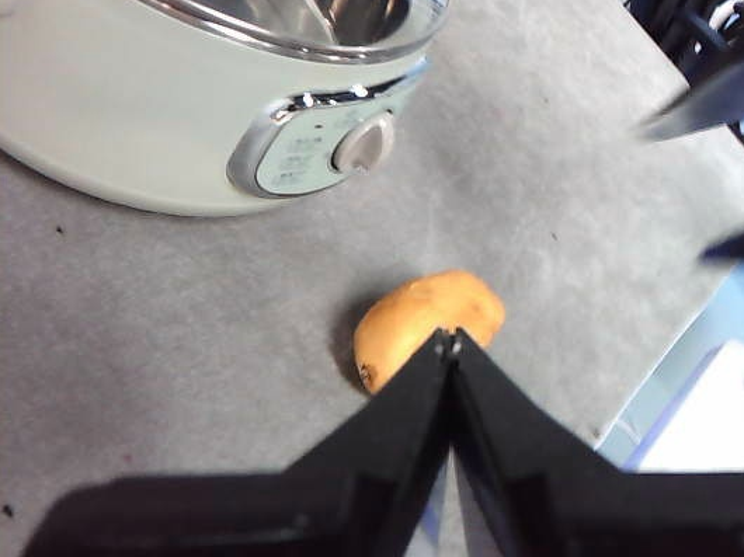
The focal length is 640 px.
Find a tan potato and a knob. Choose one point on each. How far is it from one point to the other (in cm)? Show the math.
Tan potato: pixel (448, 300), depth ≈ 35.7 cm
Knob: pixel (368, 143), depth ≈ 31.7 cm
Gap across the image ≈ 9.2 cm
Depth gap = 35.7 − 31.7 = 4.0 cm
Straight-line distance = √(gap across the image² + depth gap²) = √(9.2² + 4.0²) = 10.0 cm
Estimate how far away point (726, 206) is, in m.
0.747
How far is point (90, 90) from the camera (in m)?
0.252
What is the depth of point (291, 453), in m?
0.302
